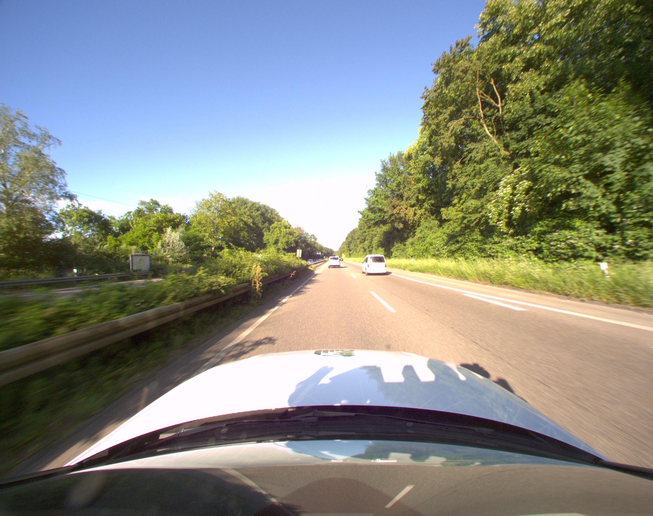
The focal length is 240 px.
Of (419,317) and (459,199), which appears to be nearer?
(419,317)

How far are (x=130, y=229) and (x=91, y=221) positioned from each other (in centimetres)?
502

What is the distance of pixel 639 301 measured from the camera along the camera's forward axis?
6763 mm

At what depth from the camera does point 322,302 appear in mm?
8282

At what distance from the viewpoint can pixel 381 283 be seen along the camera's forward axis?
14.1 meters

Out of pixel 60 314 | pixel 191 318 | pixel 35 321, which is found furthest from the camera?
pixel 191 318

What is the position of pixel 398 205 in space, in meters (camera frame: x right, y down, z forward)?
(9.62, -7.15, 34.89)

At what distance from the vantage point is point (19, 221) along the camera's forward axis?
677 inches

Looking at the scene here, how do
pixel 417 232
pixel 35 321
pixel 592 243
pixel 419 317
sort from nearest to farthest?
pixel 35 321, pixel 419 317, pixel 592 243, pixel 417 232

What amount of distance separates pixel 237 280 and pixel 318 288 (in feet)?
17.8

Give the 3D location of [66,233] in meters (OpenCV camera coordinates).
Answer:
(-21.60, -1.88, 19.95)

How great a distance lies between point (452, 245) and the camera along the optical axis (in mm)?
22721

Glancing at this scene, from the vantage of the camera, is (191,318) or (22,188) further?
(22,188)

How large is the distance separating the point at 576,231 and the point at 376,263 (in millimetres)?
11688

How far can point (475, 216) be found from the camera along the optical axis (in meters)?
17.4

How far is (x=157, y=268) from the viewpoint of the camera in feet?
86.5

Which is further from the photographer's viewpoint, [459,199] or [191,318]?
[459,199]

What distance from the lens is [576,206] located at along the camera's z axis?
407 inches

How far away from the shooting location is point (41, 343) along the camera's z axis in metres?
2.38

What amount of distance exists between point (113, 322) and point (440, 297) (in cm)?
901

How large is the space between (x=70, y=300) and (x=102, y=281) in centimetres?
249

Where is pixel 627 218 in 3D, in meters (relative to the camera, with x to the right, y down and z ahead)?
(11.24, -1.41, 9.28)

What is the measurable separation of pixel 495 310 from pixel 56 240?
30.0 meters
